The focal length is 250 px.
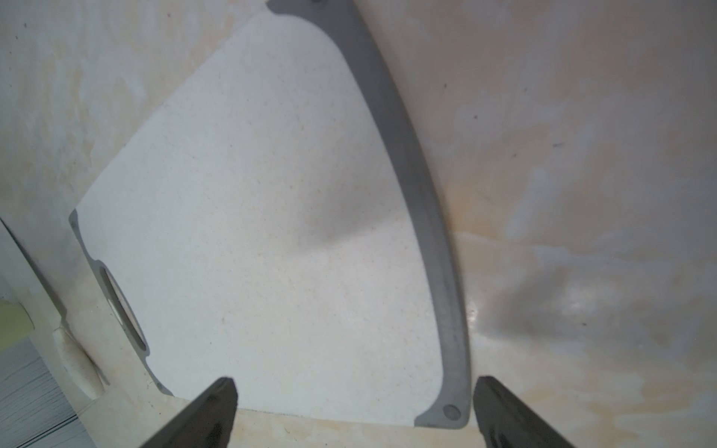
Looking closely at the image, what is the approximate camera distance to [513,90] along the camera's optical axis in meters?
0.081

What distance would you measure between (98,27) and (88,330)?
1.218 feet

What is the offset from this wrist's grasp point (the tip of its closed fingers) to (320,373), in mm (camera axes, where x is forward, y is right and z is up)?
(68, -23, -35)

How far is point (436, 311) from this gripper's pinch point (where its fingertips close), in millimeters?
45

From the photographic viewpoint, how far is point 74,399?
52.1 cm

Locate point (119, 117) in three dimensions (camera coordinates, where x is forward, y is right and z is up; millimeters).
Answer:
(172, -162, 73)

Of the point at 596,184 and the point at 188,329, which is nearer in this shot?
the point at 596,184

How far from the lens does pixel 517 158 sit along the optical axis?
0.086 m

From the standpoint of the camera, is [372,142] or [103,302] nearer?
[372,142]

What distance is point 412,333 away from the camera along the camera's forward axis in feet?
0.409

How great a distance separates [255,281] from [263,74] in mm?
111

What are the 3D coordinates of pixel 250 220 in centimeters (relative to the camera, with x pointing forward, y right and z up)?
(14.9, -6.2, 0.6)

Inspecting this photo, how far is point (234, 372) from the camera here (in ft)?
0.685

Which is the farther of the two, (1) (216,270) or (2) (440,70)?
(1) (216,270)

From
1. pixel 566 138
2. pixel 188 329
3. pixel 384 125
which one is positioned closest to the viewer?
pixel 566 138

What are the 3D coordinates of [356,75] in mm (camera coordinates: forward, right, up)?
(100, 1, 58)

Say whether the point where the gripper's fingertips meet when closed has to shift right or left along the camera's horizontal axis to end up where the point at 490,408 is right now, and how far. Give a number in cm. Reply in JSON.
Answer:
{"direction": "right", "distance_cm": 4.3}

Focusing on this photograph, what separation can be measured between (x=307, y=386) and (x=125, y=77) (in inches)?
8.74

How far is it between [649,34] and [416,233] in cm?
8.3

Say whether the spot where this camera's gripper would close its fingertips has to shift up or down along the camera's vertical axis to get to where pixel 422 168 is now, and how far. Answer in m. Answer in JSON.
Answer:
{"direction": "up", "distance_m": 0.074}

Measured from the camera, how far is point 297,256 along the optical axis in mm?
141

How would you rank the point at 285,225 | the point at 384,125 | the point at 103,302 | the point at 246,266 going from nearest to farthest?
the point at 384,125 → the point at 285,225 → the point at 246,266 → the point at 103,302

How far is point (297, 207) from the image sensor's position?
131 millimetres

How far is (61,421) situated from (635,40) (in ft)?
3.147

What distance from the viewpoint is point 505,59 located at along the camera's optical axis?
0.261 feet

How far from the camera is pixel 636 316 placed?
0.278 ft

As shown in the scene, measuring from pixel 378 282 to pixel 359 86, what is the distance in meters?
0.082
